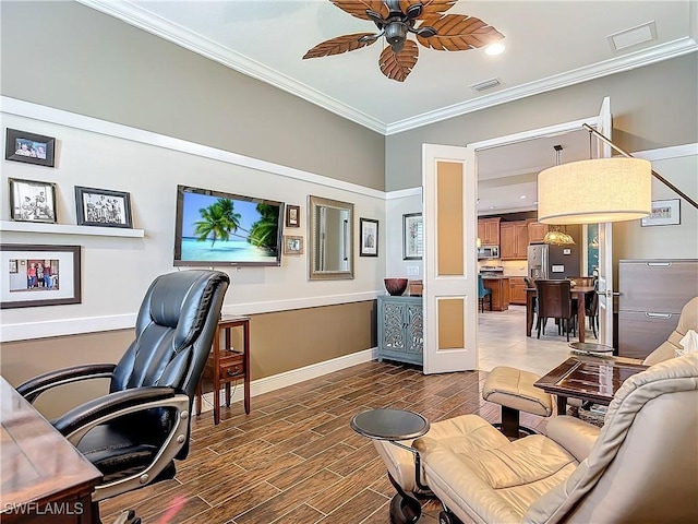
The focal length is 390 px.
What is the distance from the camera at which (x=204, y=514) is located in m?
1.88

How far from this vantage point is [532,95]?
13.6 ft

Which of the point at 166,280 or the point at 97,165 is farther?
the point at 97,165

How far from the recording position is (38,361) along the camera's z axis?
237 cm

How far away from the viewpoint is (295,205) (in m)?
4.00

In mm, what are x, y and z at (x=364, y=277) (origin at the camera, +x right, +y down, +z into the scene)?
(201, 201, 4914)

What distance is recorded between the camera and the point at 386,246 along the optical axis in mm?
5254

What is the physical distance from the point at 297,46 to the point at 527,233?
376 inches

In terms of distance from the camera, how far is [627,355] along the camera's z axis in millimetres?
3119

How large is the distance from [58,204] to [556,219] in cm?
307

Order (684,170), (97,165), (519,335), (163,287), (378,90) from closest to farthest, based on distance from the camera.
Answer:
1. (163,287)
2. (97,165)
3. (684,170)
4. (378,90)
5. (519,335)

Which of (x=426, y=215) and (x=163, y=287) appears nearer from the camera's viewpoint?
(x=163, y=287)

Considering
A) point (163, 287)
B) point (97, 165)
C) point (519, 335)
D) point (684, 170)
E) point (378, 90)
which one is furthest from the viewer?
point (519, 335)

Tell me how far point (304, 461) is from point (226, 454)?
1.68 feet

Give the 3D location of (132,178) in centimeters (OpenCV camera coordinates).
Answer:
(-157, -60, 280)

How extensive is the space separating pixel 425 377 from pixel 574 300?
374cm

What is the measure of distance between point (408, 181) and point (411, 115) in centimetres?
82

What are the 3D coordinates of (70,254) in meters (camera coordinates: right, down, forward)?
(-1.78, -0.05, 2.47)

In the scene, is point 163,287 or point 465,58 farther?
point 465,58

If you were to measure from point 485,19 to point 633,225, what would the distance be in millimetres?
2268

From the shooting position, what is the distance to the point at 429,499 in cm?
199

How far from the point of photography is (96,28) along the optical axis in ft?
8.66

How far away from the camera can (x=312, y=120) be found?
4.24 metres
